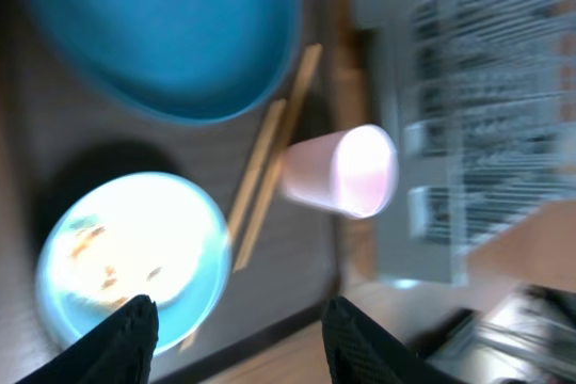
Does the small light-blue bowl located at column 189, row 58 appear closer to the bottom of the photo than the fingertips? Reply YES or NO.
NO.

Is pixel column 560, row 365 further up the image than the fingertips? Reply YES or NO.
NO.

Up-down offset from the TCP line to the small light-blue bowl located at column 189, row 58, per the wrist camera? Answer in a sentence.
Moving 4.7 cm up aligns it.

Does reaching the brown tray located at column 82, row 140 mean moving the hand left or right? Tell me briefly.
Looks like left.

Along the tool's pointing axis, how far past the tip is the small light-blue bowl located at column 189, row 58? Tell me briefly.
The small light-blue bowl located at column 189, row 58: 23.0 cm.

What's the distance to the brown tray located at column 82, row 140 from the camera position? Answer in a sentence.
Its depth is about 24.2 cm.

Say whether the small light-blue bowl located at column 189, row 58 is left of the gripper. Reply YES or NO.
YES

